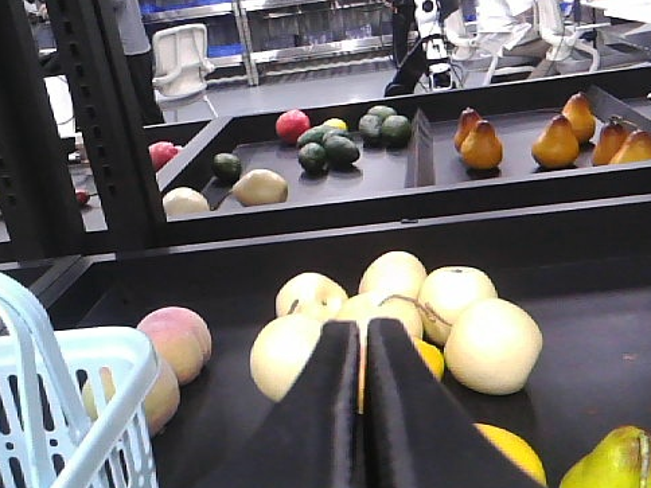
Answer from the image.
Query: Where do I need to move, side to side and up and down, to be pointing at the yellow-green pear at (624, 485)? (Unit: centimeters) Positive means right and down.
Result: [15.4, 21.7]
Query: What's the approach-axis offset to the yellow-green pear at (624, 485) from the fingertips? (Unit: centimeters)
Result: 19.6
